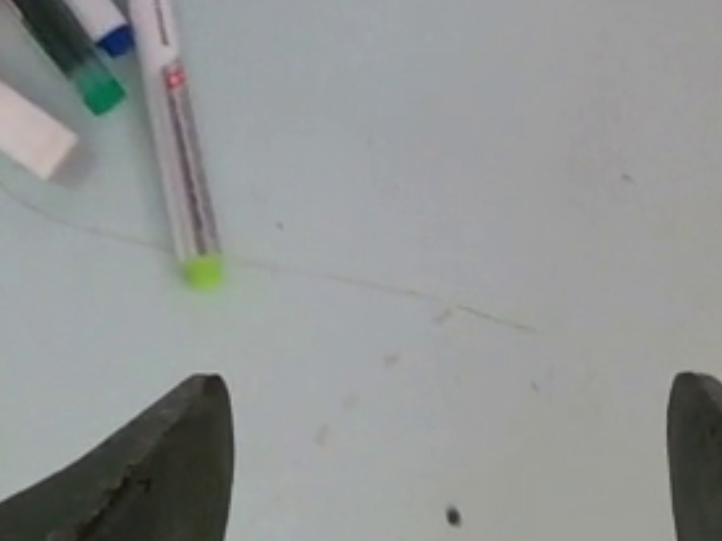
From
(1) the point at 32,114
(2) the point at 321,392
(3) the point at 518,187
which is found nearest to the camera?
(1) the point at 32,114

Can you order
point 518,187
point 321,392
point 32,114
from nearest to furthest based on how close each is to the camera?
point 32,114
point 321,392
point 518,187

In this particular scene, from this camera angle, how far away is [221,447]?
0.142 m

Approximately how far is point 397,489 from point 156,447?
19.1cm

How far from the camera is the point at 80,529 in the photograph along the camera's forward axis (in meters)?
0.095

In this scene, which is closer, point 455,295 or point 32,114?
point 32,114

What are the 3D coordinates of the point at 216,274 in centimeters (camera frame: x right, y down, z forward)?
(-3.5, 0.1, 28.9)

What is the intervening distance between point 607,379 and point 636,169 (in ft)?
0.211

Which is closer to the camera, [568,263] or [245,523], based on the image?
[245,523]

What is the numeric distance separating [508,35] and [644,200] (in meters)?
0.064

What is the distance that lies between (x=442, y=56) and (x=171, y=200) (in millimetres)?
88

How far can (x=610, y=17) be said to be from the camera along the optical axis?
1.111 ft

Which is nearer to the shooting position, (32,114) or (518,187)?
(32,114)

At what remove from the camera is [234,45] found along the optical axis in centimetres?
30.1

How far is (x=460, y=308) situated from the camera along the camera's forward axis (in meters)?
0.311

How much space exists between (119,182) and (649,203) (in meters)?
0.154

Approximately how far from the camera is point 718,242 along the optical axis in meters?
0.340

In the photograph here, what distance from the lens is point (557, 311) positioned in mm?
320

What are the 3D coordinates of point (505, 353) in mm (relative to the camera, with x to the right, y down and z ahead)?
(41, 23, 313)

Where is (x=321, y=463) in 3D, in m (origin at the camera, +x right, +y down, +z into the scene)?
(-0.009, 0.050, 0.293)

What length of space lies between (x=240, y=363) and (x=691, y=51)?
0.566 ft

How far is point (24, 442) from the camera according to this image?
27.2 cm

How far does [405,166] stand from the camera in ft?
1.022
